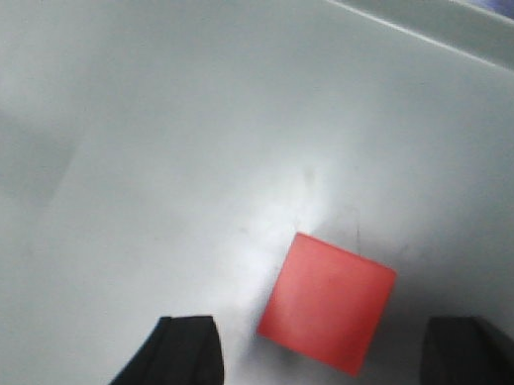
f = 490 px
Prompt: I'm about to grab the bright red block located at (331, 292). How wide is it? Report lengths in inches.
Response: Around 1.3 inches, I'd say.

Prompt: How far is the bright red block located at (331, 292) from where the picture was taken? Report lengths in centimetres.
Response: 15.5 centimetres or so.

